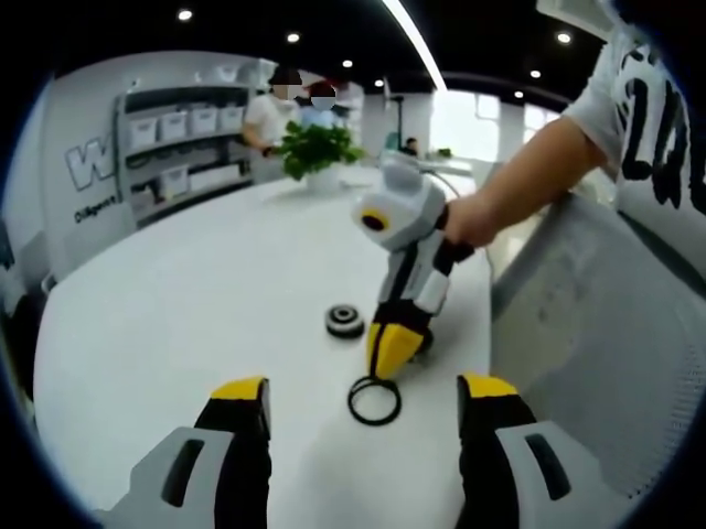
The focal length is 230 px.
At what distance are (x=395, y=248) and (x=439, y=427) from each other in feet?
0.585

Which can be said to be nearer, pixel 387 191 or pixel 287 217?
pixel 387 191

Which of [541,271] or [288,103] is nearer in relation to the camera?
[541,271]

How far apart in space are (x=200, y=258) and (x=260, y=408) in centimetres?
46.1

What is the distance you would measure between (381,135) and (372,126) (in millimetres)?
311

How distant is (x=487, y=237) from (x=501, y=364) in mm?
164

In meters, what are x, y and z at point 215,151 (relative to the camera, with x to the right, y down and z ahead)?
(-1.738, -1.439, 2.156)

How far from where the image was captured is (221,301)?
294mm

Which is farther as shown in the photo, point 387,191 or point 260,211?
point 260,211

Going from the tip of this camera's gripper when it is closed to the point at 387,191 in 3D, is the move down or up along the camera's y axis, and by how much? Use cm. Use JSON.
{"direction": "up", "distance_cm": 12.8}

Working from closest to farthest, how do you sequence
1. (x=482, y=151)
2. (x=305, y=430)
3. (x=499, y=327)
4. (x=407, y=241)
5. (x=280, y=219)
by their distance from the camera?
(x=305, y=430), (x=407, y=241), (x=499, y=327), (x=280, y=219), (x=482, y=151)

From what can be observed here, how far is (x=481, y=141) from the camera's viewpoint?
4000mm

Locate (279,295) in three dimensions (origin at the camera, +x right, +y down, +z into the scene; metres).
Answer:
(-0.112, 0.034, 0.311)

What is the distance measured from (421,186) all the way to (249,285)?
28.0 cm

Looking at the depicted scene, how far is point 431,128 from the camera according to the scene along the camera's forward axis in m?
4.320

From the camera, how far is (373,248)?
0.440m

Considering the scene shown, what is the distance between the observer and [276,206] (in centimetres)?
74.8

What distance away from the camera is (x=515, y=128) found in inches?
138.77

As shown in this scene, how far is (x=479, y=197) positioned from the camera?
0.224 m

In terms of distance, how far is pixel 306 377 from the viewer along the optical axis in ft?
0.655

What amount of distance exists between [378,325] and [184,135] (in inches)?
94.97

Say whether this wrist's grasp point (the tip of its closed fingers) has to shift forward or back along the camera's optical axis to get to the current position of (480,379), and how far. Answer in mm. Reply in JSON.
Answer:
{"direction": "back", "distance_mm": 24}

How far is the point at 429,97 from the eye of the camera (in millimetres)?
4015

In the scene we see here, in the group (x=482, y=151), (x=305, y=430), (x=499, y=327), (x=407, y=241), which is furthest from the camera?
(x=482, y=151)

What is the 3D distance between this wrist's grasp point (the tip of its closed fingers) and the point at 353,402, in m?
0.083

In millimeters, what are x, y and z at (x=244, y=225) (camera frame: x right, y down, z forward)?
(-324, -128, 590)

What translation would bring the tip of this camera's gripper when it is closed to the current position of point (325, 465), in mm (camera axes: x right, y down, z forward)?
(-29, 83, 11)
